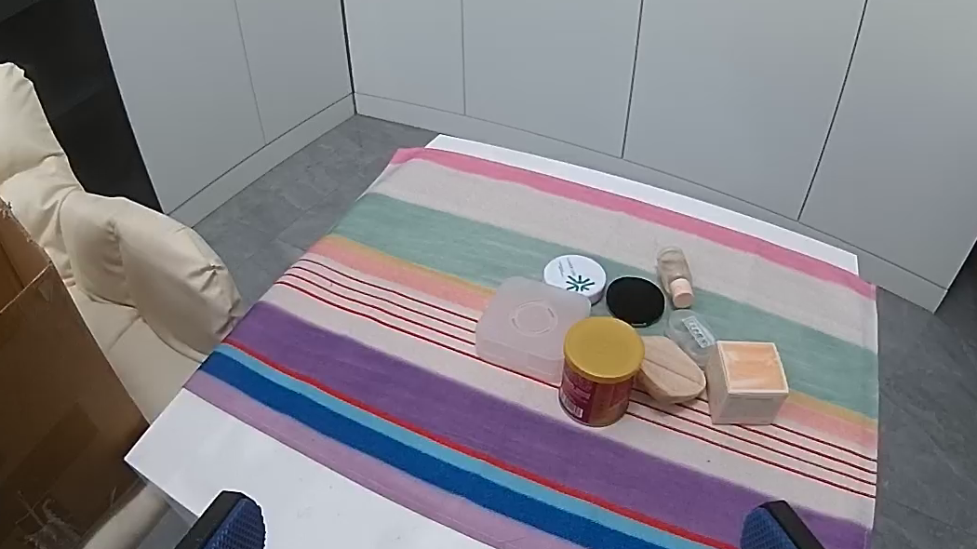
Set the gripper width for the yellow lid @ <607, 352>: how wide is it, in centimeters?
5.7 centimeters, roughly.
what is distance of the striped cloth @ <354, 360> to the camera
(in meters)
It's 0.464 meters away.
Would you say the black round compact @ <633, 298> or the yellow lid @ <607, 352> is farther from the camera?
The black round compact is the more distant one.
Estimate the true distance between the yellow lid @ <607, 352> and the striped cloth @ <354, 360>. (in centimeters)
I get 20.7 centimeters.
